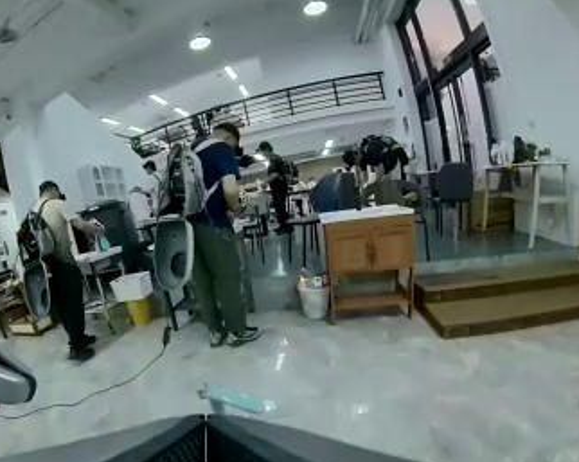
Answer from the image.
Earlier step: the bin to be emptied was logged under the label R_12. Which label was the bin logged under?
R_12
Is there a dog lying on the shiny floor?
No, there isn't.
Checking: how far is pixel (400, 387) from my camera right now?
3.9 ft
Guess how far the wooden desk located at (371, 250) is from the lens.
6.0 ft
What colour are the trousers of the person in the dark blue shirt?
The trousers are green.
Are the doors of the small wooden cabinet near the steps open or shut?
Shut
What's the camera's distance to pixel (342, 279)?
7.3 ft
